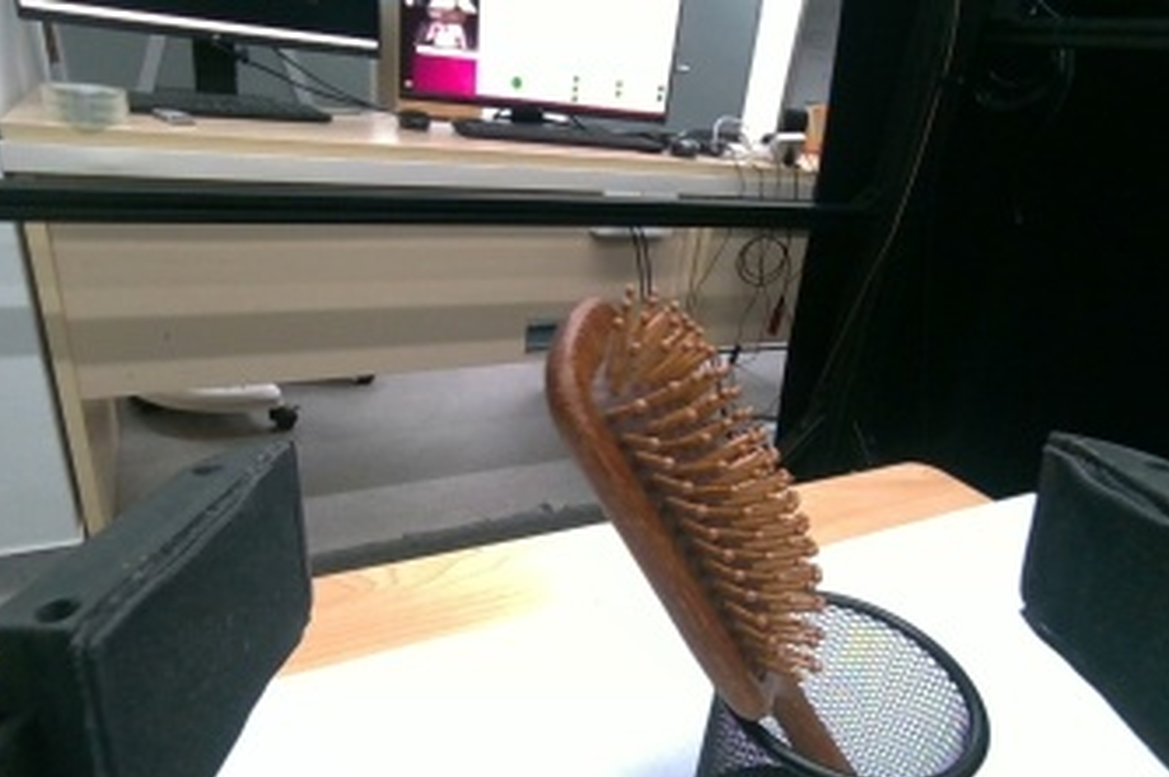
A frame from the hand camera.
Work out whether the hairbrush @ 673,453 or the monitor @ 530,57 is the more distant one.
the monitor

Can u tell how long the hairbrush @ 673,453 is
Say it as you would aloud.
twelve centimetres

